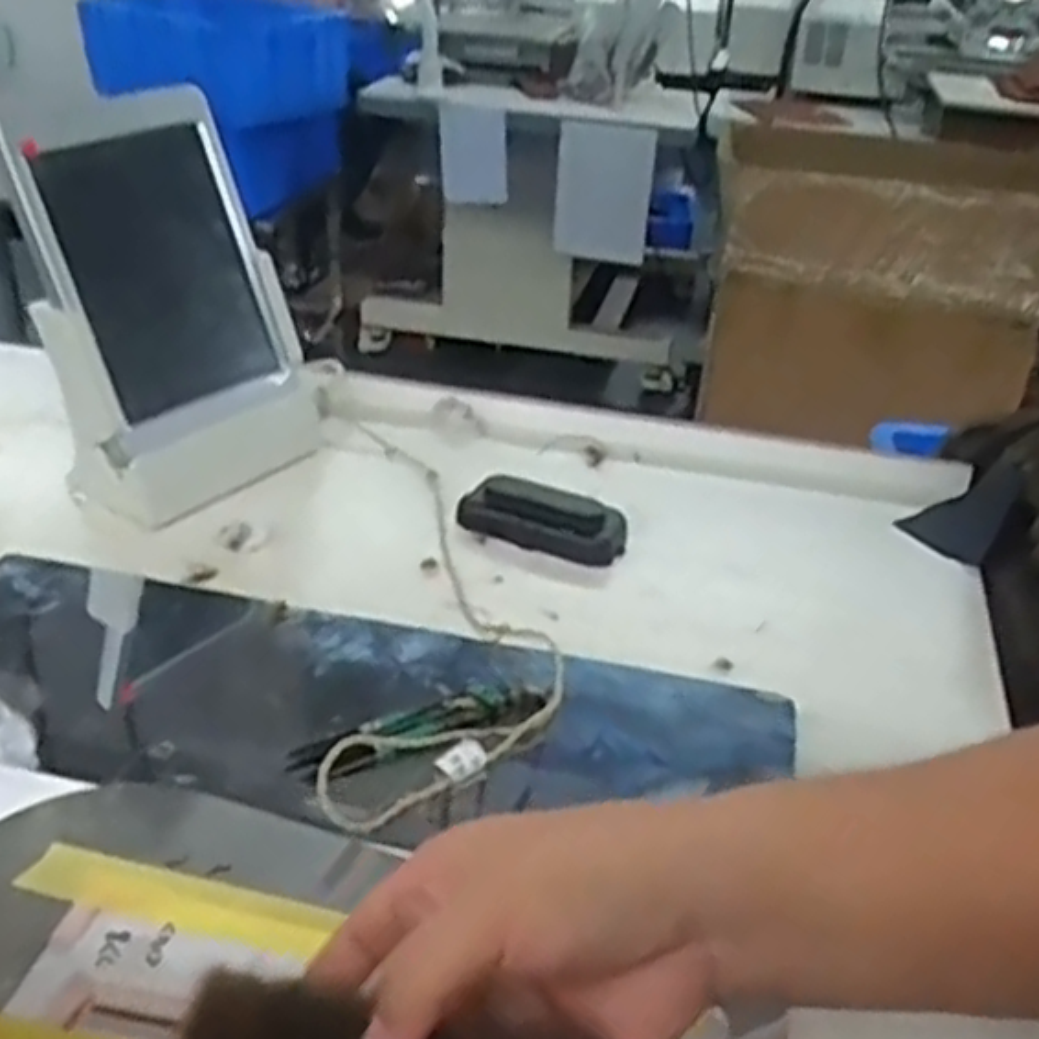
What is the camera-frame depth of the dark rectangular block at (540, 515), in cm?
72.3
